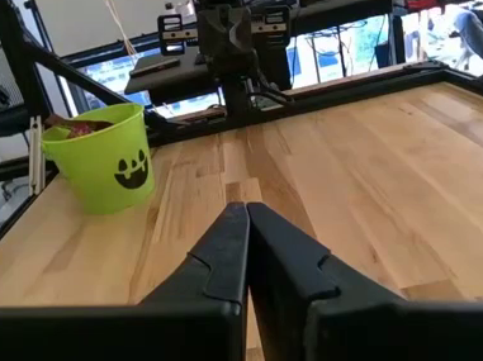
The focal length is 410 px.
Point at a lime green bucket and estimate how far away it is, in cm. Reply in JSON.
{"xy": [102, 160], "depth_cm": 52.2}
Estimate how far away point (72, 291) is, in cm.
40.9
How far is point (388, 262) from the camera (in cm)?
34.2
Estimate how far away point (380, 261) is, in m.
0.346
